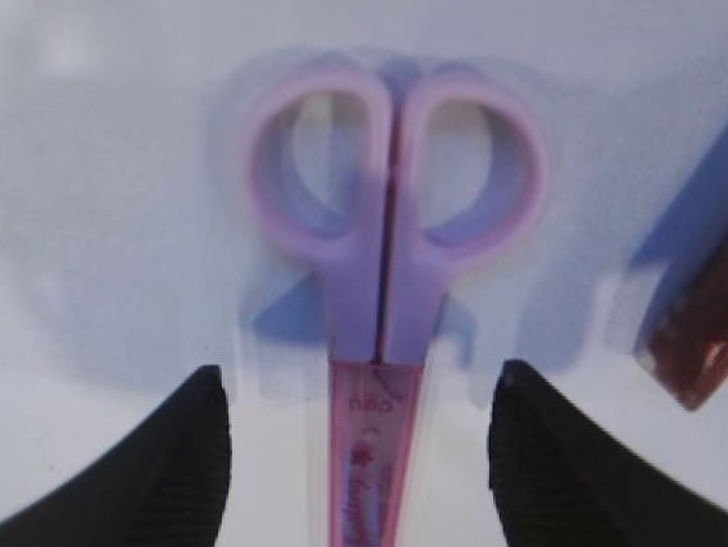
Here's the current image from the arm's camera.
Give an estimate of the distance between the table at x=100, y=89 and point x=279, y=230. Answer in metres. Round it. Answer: 0.04 metres
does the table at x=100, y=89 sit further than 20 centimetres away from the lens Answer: no
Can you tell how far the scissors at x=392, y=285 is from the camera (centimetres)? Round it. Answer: 12 centimetres
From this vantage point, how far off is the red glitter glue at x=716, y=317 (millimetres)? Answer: 109 millimetres
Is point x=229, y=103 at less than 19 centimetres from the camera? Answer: yes
